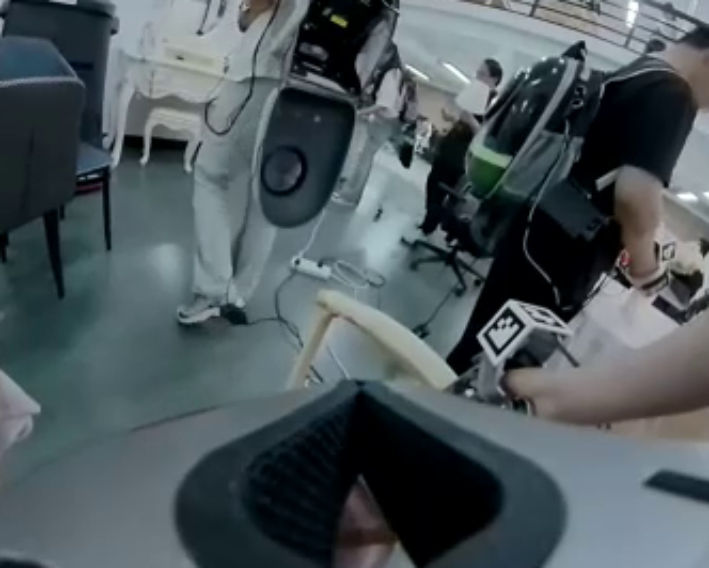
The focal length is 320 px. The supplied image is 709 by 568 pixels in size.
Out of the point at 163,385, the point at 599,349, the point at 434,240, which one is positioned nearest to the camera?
the point at 599,349

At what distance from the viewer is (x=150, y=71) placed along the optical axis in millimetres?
1553

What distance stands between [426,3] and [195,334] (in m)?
5.132

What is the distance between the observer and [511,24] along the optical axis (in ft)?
9.744

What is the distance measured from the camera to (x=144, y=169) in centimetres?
193.9

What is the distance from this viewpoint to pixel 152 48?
5.189 feet

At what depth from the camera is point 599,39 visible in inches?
95.96

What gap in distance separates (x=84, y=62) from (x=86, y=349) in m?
1.340

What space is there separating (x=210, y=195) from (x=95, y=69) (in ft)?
3.548

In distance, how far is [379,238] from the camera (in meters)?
2.541

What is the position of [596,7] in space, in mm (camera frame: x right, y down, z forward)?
(3092, -3316, 2501)

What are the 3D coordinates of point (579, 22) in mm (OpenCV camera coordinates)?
(2896, -3176, 2704)

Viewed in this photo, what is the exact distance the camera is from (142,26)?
1.473 metres

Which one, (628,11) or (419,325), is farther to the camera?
(628,11)

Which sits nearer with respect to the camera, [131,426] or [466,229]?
[131,426]

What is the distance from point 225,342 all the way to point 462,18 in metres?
4.817

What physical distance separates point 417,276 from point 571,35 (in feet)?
11.352

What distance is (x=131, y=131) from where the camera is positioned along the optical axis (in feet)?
6.155

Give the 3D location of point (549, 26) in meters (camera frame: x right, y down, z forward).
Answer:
(2.368, -2.969, 2.697)

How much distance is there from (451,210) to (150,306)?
1.815 m

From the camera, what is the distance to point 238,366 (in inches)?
45.24

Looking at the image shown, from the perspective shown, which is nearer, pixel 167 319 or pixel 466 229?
pixel 167 319

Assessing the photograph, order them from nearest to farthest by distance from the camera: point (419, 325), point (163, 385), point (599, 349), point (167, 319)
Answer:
point (599, 349) → point (163, 385) → point (167, 319) → point (419, 325)
